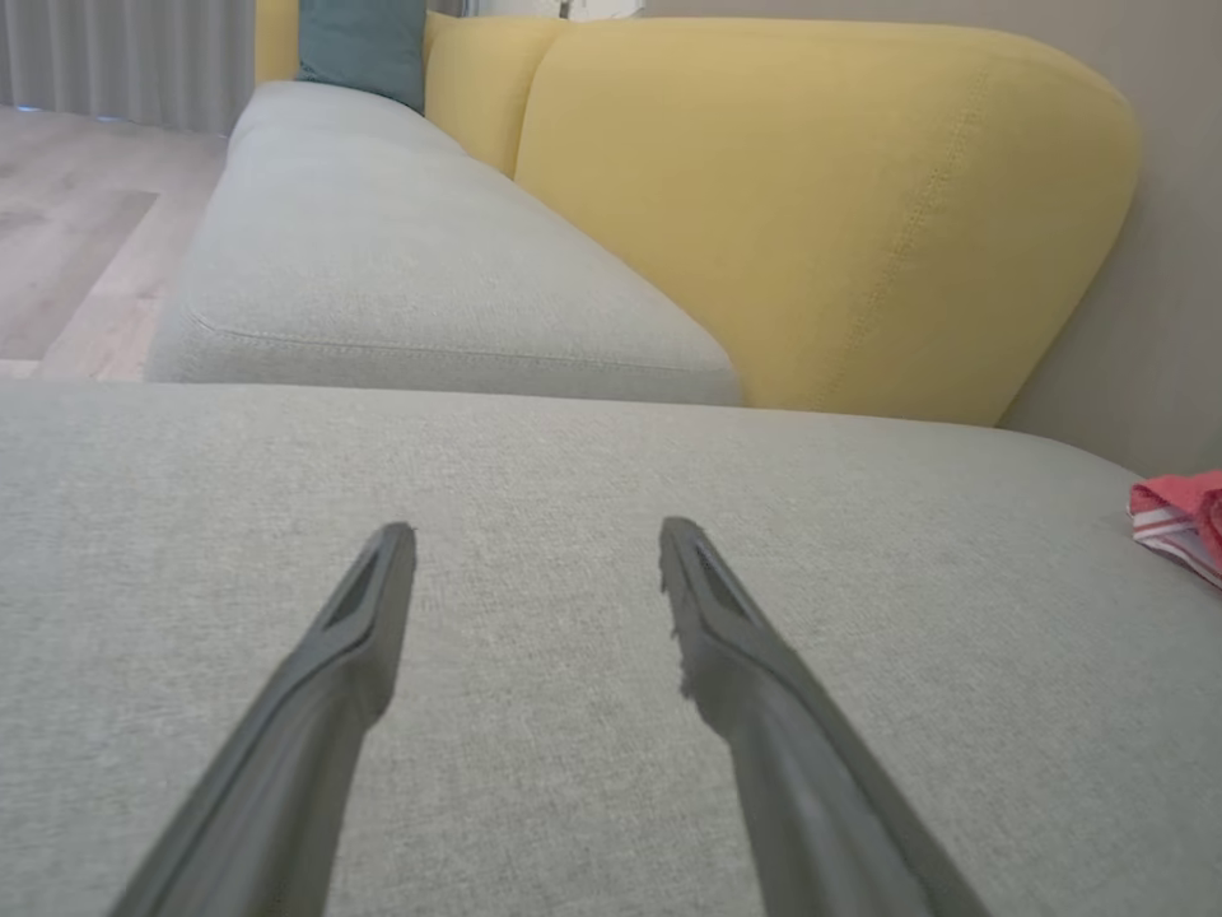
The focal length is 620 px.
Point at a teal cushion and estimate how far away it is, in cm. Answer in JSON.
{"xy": [360, 33], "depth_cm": 217.3}
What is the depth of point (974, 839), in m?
0.18
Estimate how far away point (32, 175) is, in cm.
184.3
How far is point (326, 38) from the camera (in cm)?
215.8
